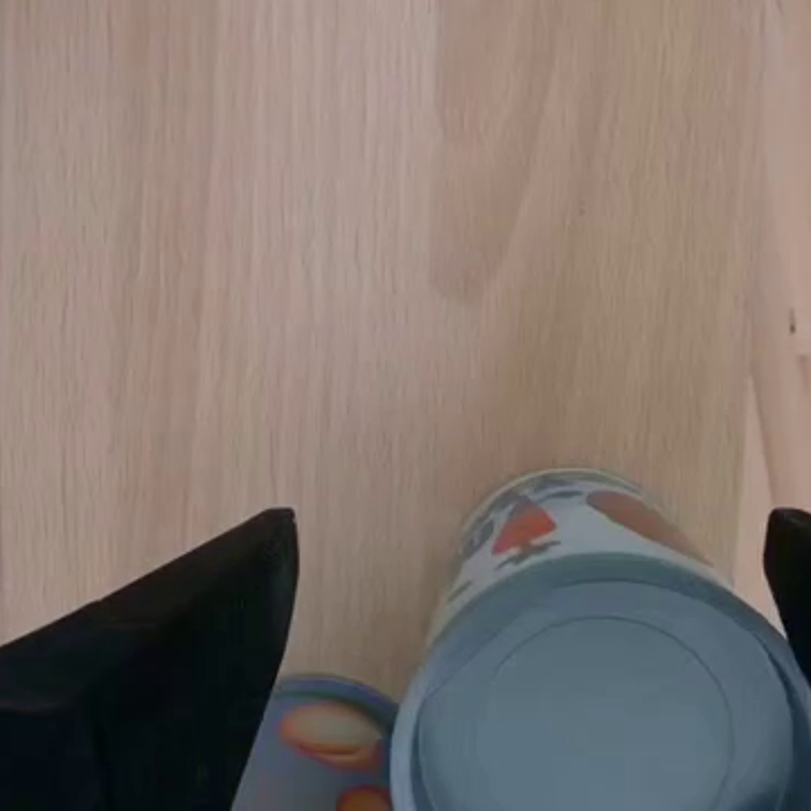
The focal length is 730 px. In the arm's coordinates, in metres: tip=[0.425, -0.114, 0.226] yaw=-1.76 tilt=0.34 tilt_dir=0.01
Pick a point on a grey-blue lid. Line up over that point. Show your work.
Grey-blue lid: at (618, 708)
Spot straight below the gripper: (544, 529)
Offset right in the picture ≈ 0.011 m
Offset up in the picture ≈ -0.025 m
Picture right, in the arm's axes = (cos(yaw), sin(yaw)) = (cos(-1.76), sin(-1.76)) = (-0.188, -0.982)
Picture up, in the arm's axes = (-sin(yaw), cos(yaw)) = (0.982, -0.188)
Move = offset right × picture right + offset up × picture up = 0.011 × (-0.188, -0.982) + (-0.025) × (0.982, -0.188) = (-0.027, -0.006) m
Goal = tip + move = (0.425, -0.114) + (-0.027, -0.006) = (0.398, -0.120) m
Distance to move = √((-0.027)² + (-0.006)²) = 0.028 m
Lined up already (within 0.02 m)? 0.028 ≥ 0.02, so no
